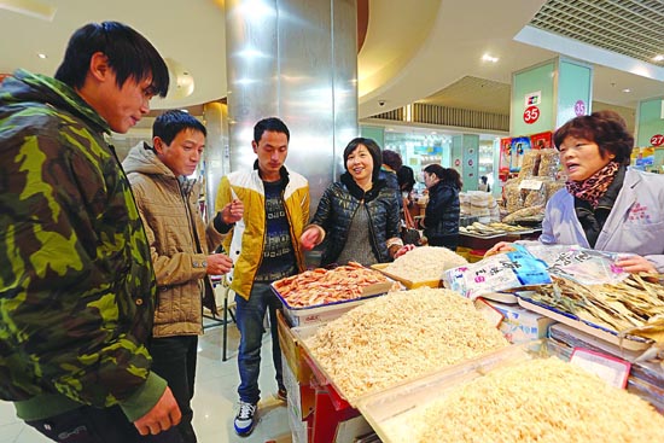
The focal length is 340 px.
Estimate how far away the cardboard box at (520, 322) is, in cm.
95.6
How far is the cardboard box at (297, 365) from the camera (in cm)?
111.1
